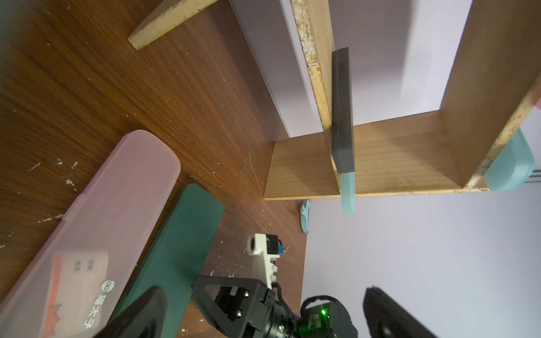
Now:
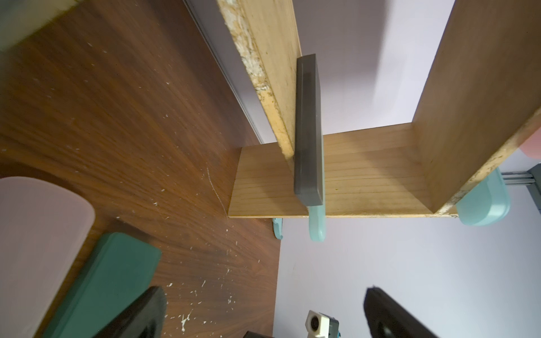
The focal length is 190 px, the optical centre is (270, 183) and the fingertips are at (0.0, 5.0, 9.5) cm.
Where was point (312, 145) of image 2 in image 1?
[347, 116]
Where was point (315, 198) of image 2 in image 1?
[349, 161]
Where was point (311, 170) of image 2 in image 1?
[347, 136]
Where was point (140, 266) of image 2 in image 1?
[206, 214]
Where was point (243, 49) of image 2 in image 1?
[303, 34]
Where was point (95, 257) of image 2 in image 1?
[178, 200]
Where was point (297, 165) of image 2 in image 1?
[335, 132]
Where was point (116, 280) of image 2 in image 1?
[192, 218]
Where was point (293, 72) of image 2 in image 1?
[330, 61]
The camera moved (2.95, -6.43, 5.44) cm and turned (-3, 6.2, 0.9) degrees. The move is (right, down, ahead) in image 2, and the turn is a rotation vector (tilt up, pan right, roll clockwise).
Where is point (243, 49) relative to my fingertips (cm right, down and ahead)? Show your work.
Same point in image 1: (303, 34)
Lens distortion: small
Without the rotation = (303, 34) rotated by (3, -6.2, -0.9) degrees = (281, 19)
Disparity in x = 281 - 243 = 38 px
Pixels from centre = 281 - 270 = 11 px
Depth = (focal length * move right - pixels from centre * move ahead) / disparity = (190 * 2.95 - 11 * 5.44) / 38 = (560.5 - 59.84) / 38 = 500.66 / 38 = 13.2 cm
Right of the camera ~ -1.9 cm
Down from the camera ~ -8.7 cm
Offset = (right, down, depth) - fingertips = (-1.9, -8.7, 13.2) - (0.0, 5.0, 9.5) = (-1.9, -13.7, 3.7) cm
Between the fingers? no
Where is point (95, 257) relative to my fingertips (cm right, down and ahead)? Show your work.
Same point in image 1: (178, 200)
Lens distortion: small
Without the rotation = (178, 200) rotated by (3, -6.2, -0.9) degrees = (152, 192)
Disparity in y = 192 - 257 = -65 px
Pixels from centre = 192 - 183 = 9 px
Depth = (focal length * move down - pixels from centre * move ahead) / disparity = (190 * (-6.43) - 9 * 5.44) / (-65) = (-1221.7 - 48.96) / (-65) = -1270.66 / (-65) = 19.5 cm
Right of the camera ~ -18.1 cm
Down from the camera ~ 7.1 cm
Offset = (right, down, depth) - fingertips = (-18.1, 7.1, 19.5) - (0.0, 5.0, 9.5) = (-18.1, 2.1, 10.0) cm
Between the fingers? no
